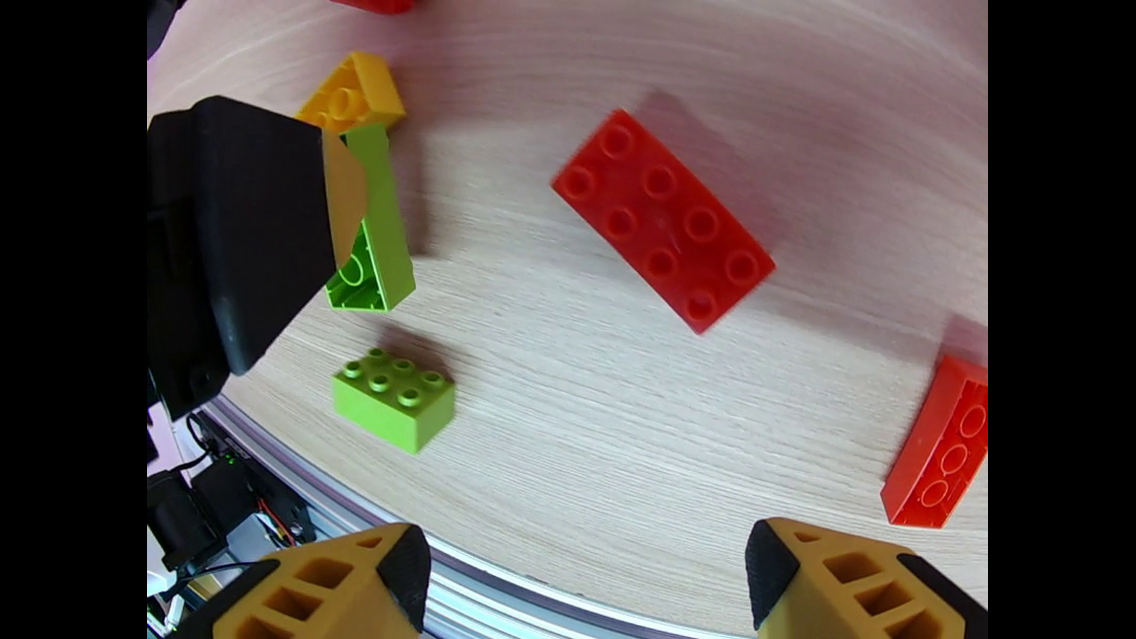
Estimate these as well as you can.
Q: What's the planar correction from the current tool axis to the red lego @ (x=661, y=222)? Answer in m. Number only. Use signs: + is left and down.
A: [-0.020, -0.057]
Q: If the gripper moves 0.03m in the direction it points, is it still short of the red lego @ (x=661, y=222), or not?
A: Yes
